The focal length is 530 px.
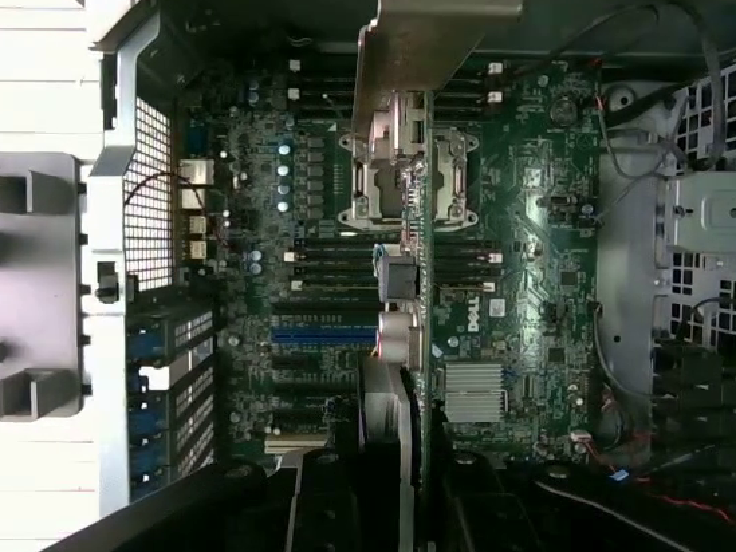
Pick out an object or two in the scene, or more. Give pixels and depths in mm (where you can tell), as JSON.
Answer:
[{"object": "motherboard", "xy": [531, 223], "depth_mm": 397}, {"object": "gpu", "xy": [410, 328]}]

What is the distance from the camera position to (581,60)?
0.389 meters

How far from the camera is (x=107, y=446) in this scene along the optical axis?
247mm

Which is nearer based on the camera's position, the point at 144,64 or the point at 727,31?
the point at 144,64

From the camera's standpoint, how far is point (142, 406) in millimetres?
285

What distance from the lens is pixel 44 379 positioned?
38.0 cm

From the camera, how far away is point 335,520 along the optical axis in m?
0.083

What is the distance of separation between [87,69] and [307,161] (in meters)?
0.188

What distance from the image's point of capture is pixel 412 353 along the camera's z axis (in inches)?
5.31

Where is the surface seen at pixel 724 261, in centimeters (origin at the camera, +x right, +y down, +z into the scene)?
(23.7, -0.9, 35.3)

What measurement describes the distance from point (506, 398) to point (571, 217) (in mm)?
144

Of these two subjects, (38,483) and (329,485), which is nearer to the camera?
(329,485)

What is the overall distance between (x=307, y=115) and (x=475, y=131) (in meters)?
0.124

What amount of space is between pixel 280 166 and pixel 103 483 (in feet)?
0.755

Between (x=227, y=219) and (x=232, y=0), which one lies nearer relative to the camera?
(x=232, y=0)

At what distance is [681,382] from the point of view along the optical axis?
336mm

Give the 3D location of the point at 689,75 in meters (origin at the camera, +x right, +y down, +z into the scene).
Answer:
(0.246, -0.153, 0.403)

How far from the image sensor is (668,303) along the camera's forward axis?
1.355 ft
